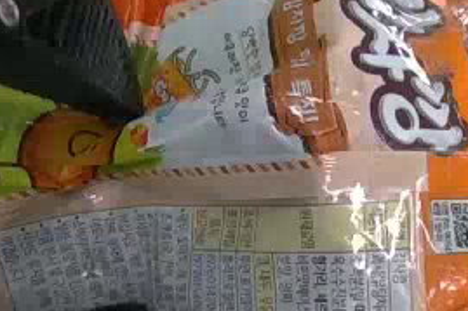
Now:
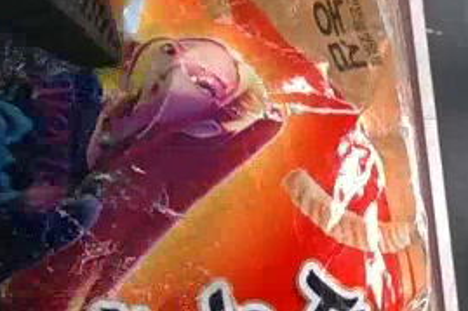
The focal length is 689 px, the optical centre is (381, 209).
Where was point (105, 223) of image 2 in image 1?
out of view
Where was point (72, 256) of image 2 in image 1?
out of view
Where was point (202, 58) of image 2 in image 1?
out of view
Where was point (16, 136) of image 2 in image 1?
out of view
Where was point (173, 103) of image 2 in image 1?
out of view
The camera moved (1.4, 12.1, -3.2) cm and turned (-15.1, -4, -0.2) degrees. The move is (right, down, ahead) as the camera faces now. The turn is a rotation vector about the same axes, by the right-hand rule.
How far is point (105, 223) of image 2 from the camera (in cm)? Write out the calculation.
In image 1: out of view, so can't triangulate
Depth ≈ 16.9 cm
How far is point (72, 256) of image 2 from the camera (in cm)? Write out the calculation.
In image 1: out of view, so can't triangulate
Depth ≈ 16.8 cm
